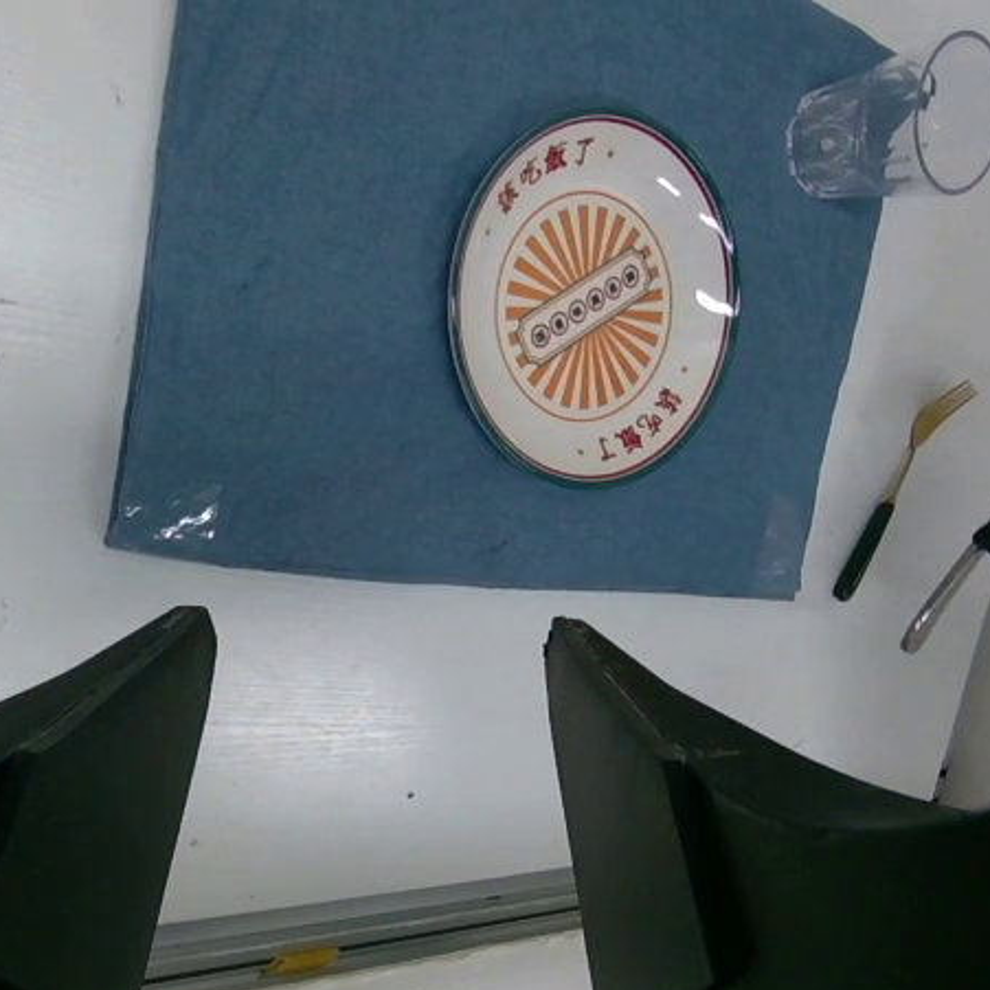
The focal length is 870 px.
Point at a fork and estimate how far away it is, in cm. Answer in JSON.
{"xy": [938, 411], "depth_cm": 66.1}
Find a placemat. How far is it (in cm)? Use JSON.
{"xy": [304, 437], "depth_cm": 41.5}
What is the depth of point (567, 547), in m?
0.506
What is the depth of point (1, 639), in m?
0.378
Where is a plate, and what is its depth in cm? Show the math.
Location: (591, 297)
Edge pixels: (593, 115), (593, 481)
Size in pixels = 481 - 115 = 366 px
Real size: about 19.4 cm
Depth = focal length * real size / size in pixels = 870 * 19.4 / 366 = 46.1 cm
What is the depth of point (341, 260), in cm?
40.6
